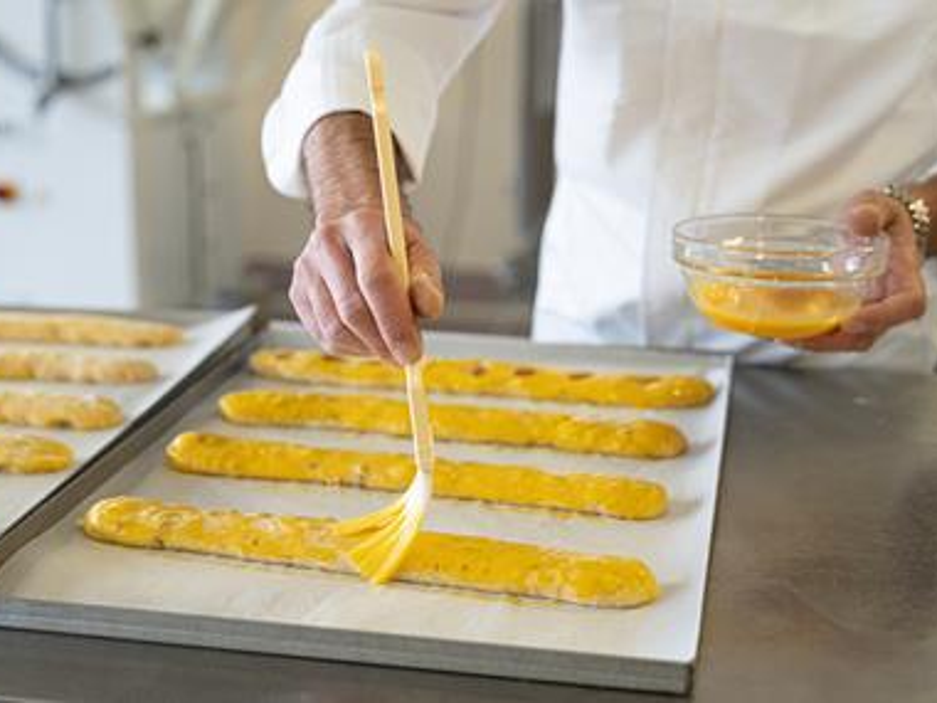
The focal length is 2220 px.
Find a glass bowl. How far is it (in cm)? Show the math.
Location: (777, 272)
Endpoints: (679, 265), (876, 279)
Span in pixels = sqrt((876 - 679)^2 + (279 - 265)^2) = 197 px
Real span ≈ 12.9 cm
Distance from the camera = focal length * real span / span in pixels = 2220 * 12.9 / 197 = 145.4 cm
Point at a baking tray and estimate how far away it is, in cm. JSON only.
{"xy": [356, 605], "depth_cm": 125.3}
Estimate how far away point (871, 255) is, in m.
1.443
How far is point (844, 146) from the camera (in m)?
1.645
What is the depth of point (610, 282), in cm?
171.9
